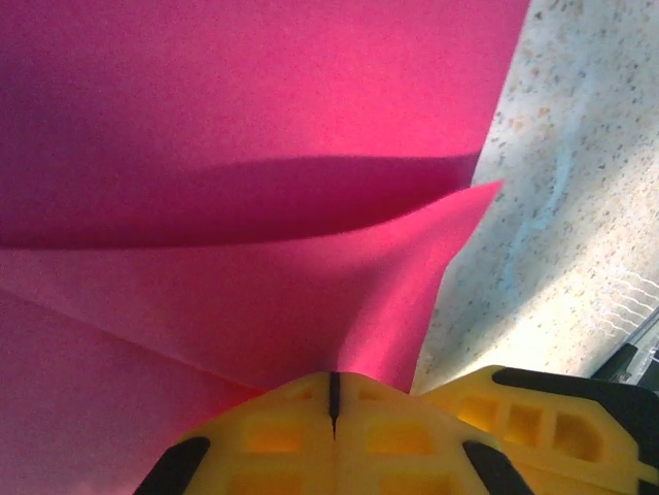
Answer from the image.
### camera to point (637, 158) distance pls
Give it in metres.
Depth: 0.163 m.

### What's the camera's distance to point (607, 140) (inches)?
About 5.3 in from the camera.

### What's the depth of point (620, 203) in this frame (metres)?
Estimated at 0.177 m.

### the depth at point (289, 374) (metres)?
0.084 m, roughly.

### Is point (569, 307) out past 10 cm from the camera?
Yes

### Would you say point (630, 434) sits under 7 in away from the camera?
Yes

